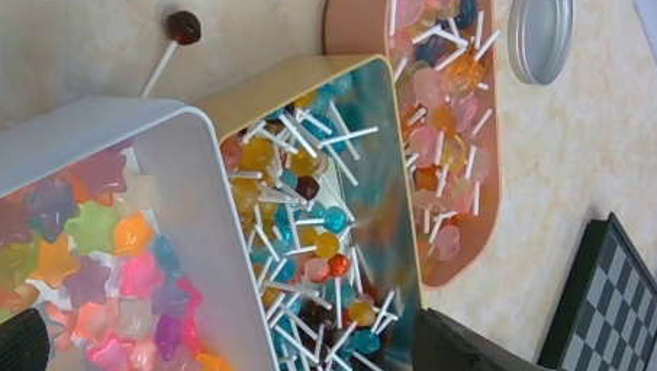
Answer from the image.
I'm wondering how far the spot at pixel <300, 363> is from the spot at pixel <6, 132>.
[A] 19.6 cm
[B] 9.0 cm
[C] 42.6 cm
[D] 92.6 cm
A

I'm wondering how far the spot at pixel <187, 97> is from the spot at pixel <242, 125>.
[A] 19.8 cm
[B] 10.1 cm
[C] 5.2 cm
C

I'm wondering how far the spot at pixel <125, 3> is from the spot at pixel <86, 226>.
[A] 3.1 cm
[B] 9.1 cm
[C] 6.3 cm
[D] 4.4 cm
B

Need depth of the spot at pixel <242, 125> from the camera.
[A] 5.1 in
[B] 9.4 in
B

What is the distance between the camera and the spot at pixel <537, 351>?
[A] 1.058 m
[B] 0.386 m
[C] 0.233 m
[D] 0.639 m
D

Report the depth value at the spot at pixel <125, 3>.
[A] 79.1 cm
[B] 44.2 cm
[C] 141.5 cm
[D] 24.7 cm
D

